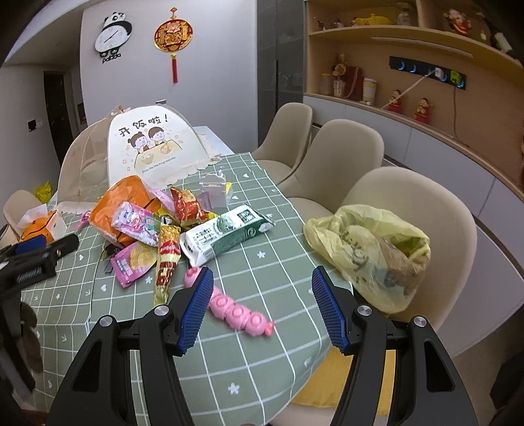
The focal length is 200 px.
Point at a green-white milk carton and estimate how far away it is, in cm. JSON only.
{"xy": [226, 232], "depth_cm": 34.4}
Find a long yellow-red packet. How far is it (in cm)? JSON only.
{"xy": [167, 259], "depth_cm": 27.1}
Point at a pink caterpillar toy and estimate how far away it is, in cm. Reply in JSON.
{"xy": [235, 311], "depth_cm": 23.1}
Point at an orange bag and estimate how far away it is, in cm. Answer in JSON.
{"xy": [123, 197], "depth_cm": 33.0}
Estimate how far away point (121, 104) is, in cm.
134.1
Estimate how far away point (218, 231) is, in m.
0.345
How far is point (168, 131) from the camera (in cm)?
54.5
